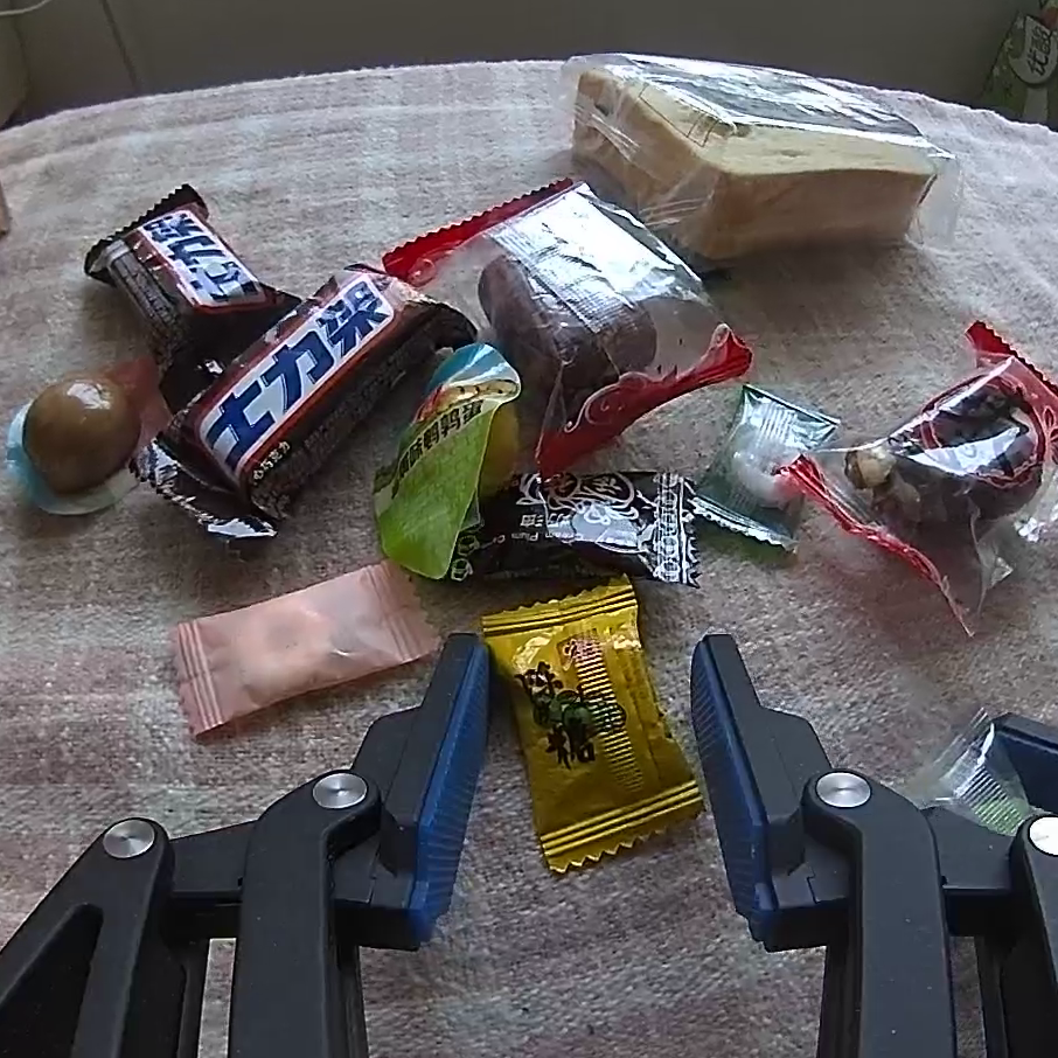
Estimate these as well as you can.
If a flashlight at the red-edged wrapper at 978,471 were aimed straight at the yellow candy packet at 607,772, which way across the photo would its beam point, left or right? left
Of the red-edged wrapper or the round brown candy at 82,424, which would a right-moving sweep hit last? the red-edged wrapper
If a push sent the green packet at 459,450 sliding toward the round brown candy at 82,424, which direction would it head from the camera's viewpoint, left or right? left
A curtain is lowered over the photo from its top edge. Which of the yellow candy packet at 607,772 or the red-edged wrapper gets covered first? the red-edged wrapper
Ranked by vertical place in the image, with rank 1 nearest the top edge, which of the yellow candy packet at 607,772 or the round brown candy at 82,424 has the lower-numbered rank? the round brown candy
